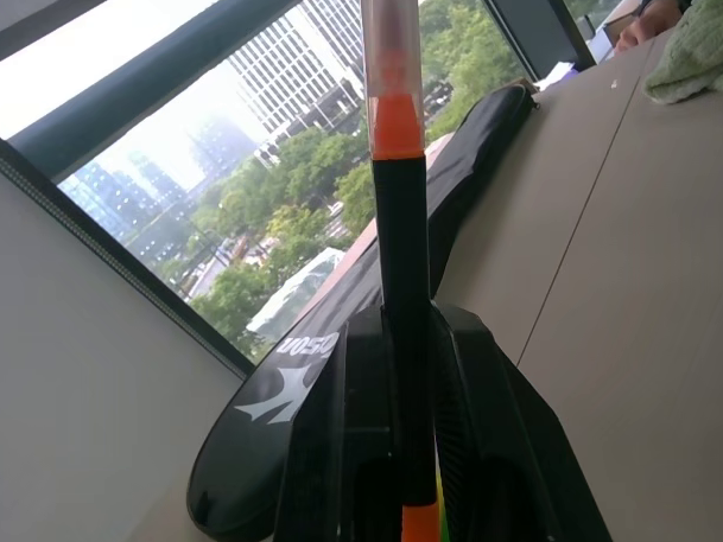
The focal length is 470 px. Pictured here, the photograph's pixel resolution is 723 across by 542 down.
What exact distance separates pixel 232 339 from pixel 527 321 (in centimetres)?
96.2

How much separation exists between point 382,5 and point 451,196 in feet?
1.43

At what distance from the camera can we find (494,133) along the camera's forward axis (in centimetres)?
56.9

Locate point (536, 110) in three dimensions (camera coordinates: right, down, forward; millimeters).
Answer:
(235, -216, 628)

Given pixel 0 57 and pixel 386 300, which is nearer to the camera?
pixel 386 300

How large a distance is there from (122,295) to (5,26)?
55.9 centimetres

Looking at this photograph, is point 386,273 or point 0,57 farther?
point 0,57

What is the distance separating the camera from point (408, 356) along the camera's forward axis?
0.293 ft

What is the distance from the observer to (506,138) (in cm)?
58.0

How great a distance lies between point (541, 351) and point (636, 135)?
0.24 m

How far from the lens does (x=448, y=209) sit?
1.637 feet

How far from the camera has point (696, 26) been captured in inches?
14.83

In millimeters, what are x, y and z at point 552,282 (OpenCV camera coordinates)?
(136, 8, 331)

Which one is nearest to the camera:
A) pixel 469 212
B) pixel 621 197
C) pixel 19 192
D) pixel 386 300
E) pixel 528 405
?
pixel 528 405

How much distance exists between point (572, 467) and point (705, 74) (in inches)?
17.51

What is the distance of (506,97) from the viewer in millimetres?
632

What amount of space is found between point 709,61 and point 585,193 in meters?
0.14

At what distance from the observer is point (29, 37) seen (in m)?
0.92

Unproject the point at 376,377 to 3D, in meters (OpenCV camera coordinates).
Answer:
(0.002, 0.016, 0.070)

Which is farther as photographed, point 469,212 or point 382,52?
point 469,212

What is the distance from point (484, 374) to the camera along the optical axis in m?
0.07

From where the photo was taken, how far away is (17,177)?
2.910 ft

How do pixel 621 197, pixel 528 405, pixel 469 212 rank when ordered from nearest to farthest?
pixel 528 405 < pixel 621 197 < pixel 469 212
